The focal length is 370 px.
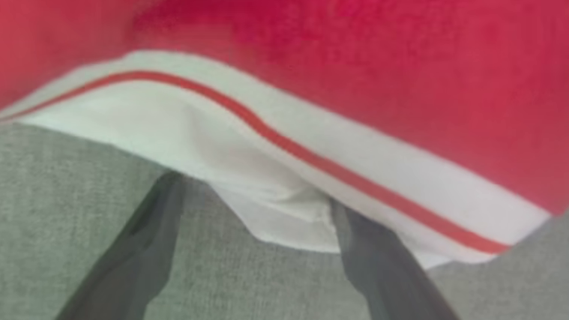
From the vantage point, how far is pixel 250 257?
4.05 inches

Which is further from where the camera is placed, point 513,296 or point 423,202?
point 513,296

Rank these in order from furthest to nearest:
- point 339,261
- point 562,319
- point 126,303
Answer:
point 562,319 > point 339,261 > point 126,303

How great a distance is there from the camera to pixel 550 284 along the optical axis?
131 mm

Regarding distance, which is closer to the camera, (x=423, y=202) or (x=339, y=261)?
(x=423, y=202)

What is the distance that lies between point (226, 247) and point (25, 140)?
57 mm

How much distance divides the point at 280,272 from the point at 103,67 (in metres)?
0.071

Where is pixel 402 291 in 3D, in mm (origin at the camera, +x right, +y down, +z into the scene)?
(22, 24, 69)

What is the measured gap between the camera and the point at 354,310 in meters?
0.114

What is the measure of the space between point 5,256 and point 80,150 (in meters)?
0.037

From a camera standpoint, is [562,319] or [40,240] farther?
[562,319]

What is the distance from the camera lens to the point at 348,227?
3.32 inches

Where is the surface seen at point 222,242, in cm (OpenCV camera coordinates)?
(-1.7, 2.2, 10.0)

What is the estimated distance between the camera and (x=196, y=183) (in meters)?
0.095

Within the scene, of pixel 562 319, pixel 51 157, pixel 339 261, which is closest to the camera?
pixel 51 157

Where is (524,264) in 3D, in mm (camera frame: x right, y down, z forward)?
(82, 36, 126)

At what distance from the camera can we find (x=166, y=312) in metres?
0.103

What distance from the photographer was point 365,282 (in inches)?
3.08

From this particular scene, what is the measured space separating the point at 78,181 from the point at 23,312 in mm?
42

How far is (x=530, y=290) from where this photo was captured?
129 mm

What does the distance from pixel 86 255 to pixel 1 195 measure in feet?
0.084

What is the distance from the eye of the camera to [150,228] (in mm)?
80

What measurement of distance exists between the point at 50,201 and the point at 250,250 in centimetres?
5.3
